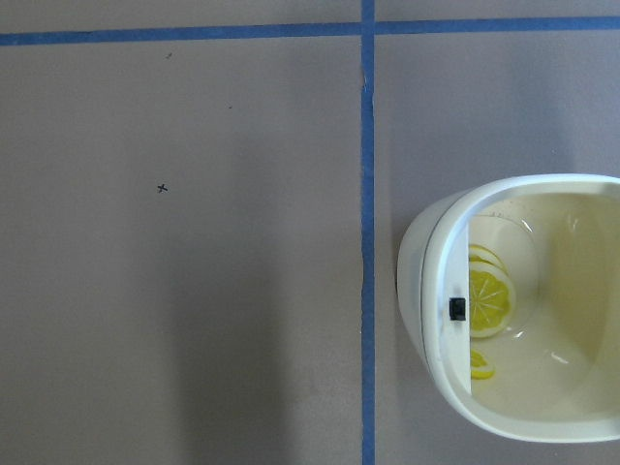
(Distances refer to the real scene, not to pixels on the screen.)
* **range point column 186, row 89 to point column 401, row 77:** 17.4cm
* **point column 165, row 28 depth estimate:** 36.3cm
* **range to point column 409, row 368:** 36.5cm
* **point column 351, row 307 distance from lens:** 36.5cm
